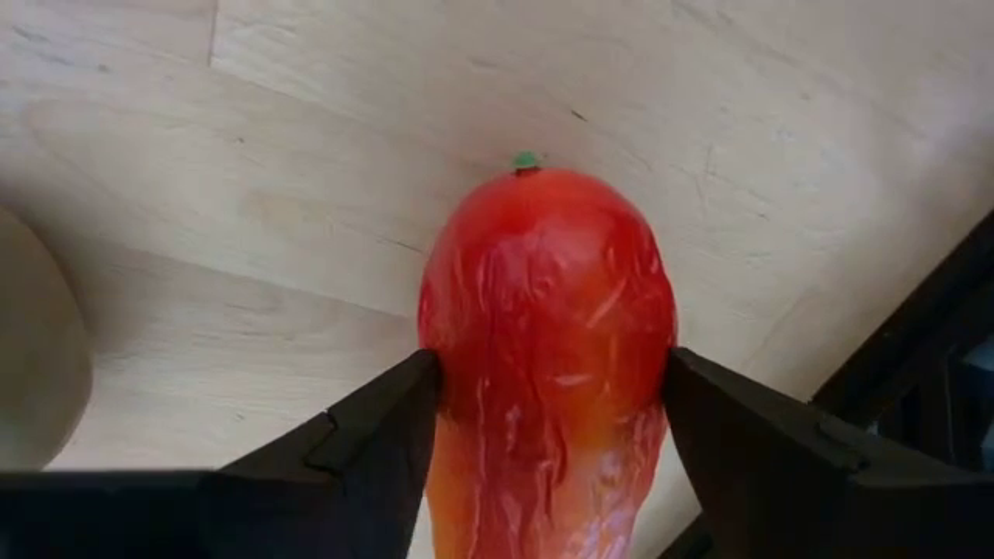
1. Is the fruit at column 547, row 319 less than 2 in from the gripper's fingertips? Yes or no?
yes
